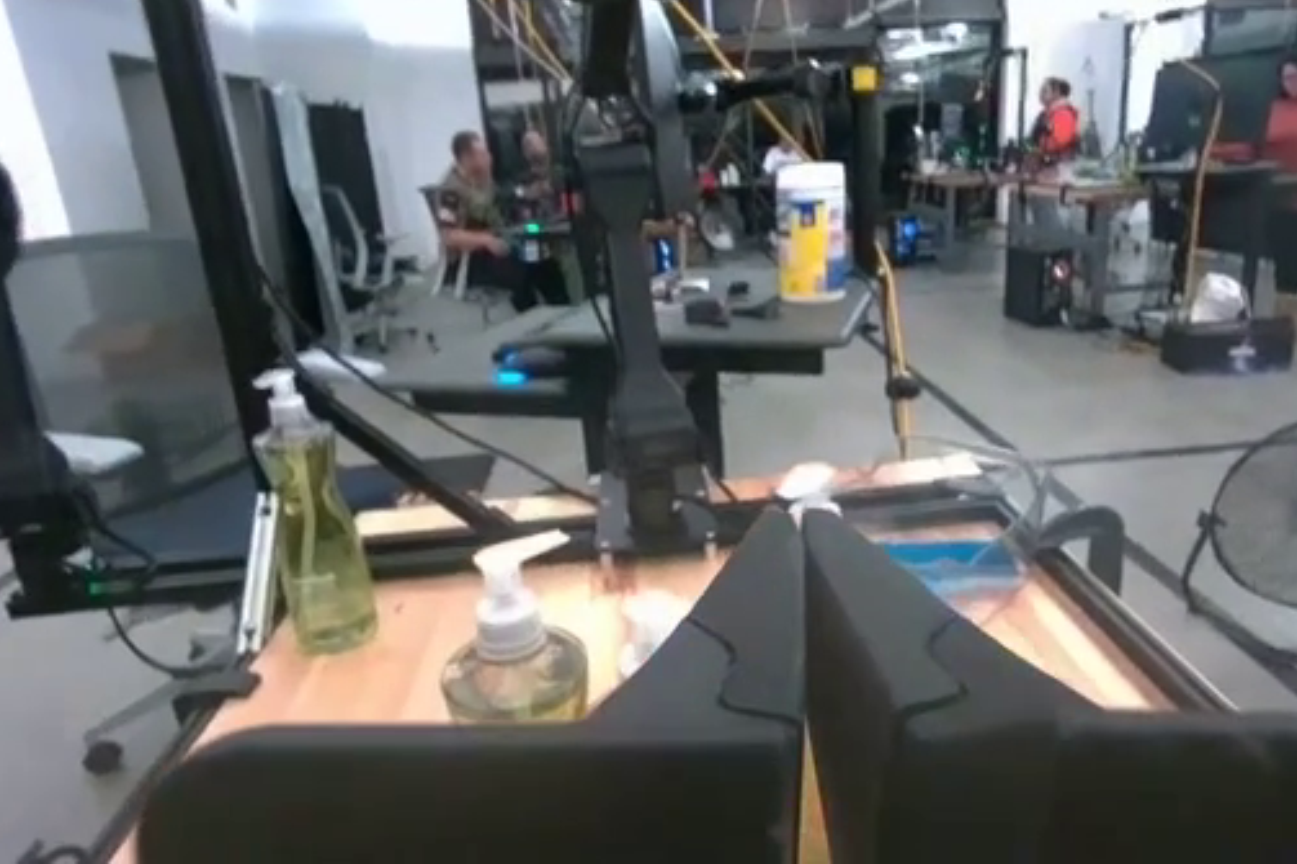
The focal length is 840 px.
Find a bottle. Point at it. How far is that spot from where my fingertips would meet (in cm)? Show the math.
Where the fingertips would meet: pixel (797, 548), depth ≈ 10.9 cm
Bottle: pixel (321, 558), depth ≈ 72.2 cm
Ahead = object depth − fingertip depth = 72.2 − 10.9 = 61.3 cm
Right of the fingertips ≈ -35.3 cm
Down from the fingertips ≈ 11.4 cm
Total distance = √(ahead² + right² + down²) = √(61.3² + (-35.3)² + 11.4²) = 71.7 cm
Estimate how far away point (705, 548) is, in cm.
86.0
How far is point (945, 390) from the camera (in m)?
4.147
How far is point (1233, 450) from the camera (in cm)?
318.6
